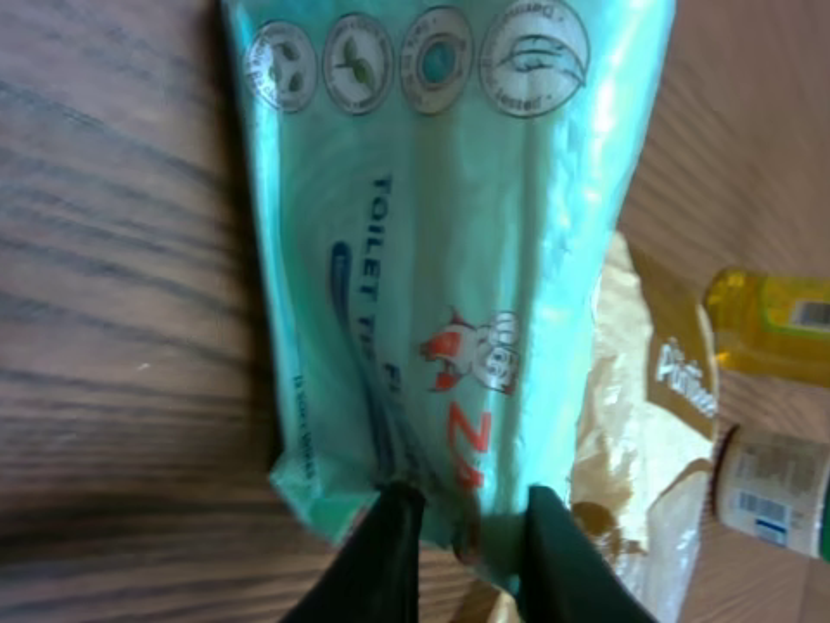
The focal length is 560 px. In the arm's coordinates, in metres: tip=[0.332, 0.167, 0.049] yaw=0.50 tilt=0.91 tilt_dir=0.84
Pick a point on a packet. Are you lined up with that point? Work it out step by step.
Packet: pixel (446, 118)
Spot straight below the gripper: (309, 436)
Error right in the picture ≈ -0.006 m (as if seen from straight overhead; perspective puts the point's pixel right of the landing spot)
Error up in the picture ≈ 0.064 m
Picture right, in the arm's axes = (cos(yaw), sin(yaw)) = (cos(0.50), sin(0.50)) = (0.878, 0.479)
Picture up, in the arm's axes = (-sin(yaw), cos(yaw)) = (-0.479, 0.878)
Move = error right × picture right + error up × picture up = -0.006 × (0.878, 0.479) + 0.064 × (-0.479, 0.878) = (-0.036, 0.053) m
Goal = tip + move = (0.332, 0.167) + (-0.036, 0.053) = (0.296, 0.220) m
Distance to move = √((-0.036)² + 0.053²) = 0.064 m
Lined up (within 0.02 m)? 0.064 ≥ 0.02, so no
